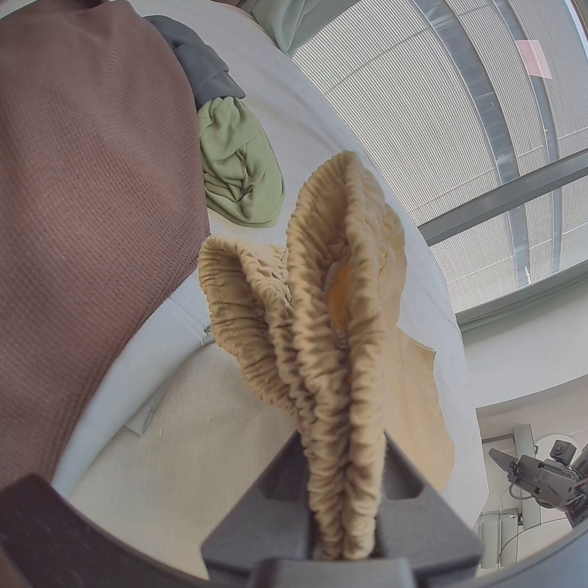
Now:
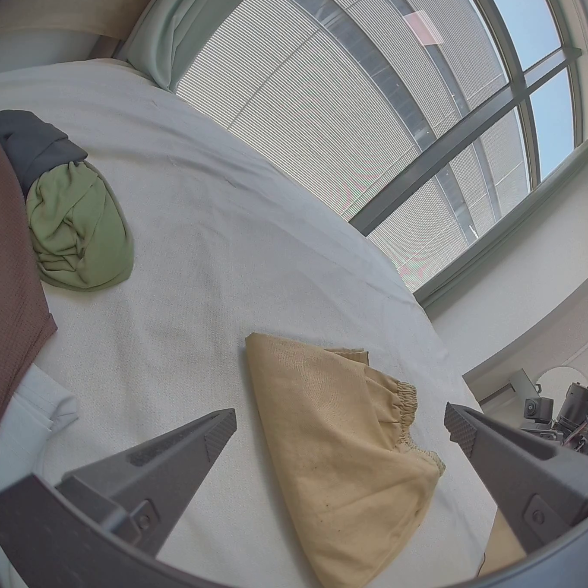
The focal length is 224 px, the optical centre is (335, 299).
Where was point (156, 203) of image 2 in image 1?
[293, 163]
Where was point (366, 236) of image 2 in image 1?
[429, 247]
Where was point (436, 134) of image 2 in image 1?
[520, 166]
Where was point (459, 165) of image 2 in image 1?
[533, 204]
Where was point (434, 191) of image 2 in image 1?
[501, 222]
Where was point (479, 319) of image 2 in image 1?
[506, 361]
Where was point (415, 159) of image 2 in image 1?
[497, 188]
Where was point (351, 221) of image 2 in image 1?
[419, 228]
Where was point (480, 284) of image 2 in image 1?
[518, 328]
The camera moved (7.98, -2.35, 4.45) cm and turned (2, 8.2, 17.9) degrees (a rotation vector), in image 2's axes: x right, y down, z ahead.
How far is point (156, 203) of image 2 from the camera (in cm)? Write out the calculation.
Same point in image 1: (293, 163)
Lens distortion: too large to triangulate
Estimated depth: about 23.1 cm
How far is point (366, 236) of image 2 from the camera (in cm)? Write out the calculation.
Same point in image 1: (429, 247)
Lens distortion: small
Corrected for the turn = (429, 247) rotated by (-2, -8.2, -17.9) degrees = (375, 237)
Shift in x = 375 - 366 = 9 px, too small to triangulate
Estimated depth: about 147.2 cm
